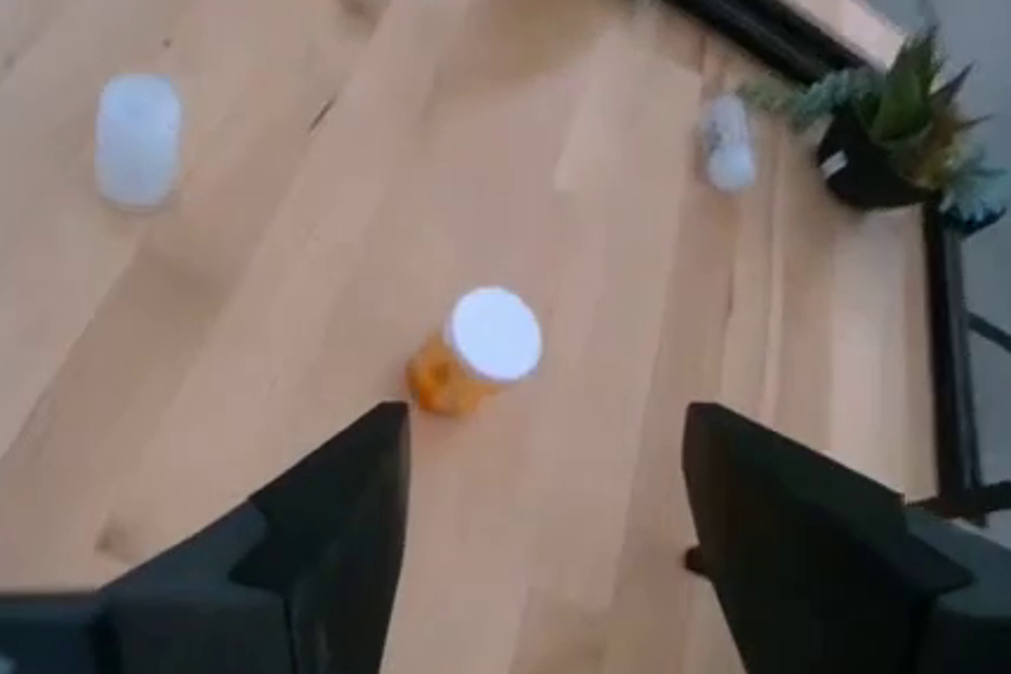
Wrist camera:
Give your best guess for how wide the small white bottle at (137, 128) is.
~3.5 cm.
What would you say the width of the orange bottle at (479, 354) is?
~3.7 cm.
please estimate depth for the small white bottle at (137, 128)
~31.6 cm.
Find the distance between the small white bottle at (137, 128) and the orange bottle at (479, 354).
~17.2 cm.
